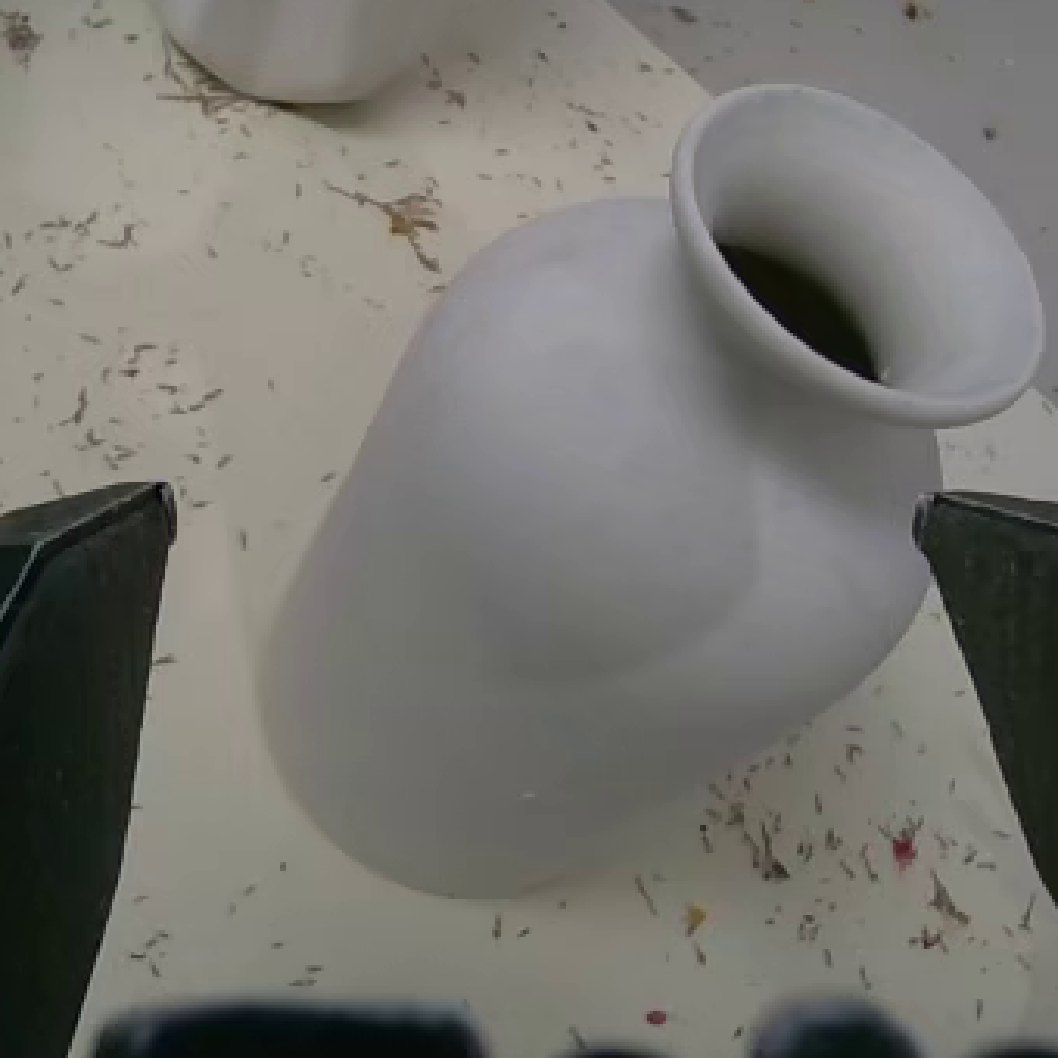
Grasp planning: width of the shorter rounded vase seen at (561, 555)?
Something like 7.1 cm.
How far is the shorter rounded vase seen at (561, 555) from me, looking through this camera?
Close to 13.7 cm.
